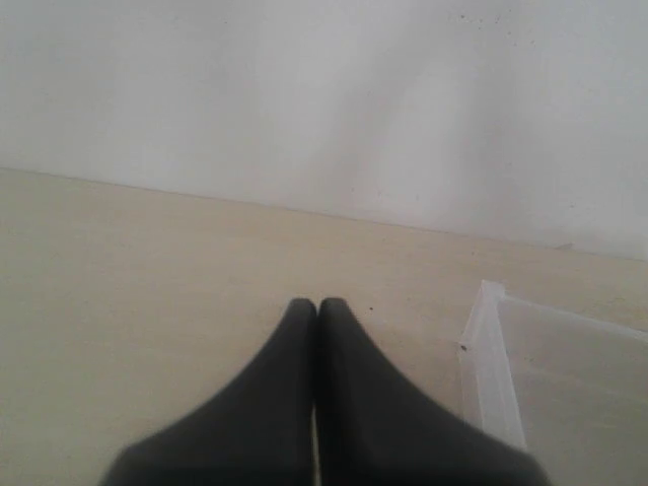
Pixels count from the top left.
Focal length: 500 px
Is distance camera to pixel <183, 293> smaller than 27 centimetres? Answer in JSON. Answer: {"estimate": false}
Estimate the distance between the camera and pixel <401, 80>. I need it in cm. Answer in JSON. Answer: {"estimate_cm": 51.5}
depth of pixel <569, 245>
I need it in cm. Answer in JSON. Answer: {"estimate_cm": 59.7}
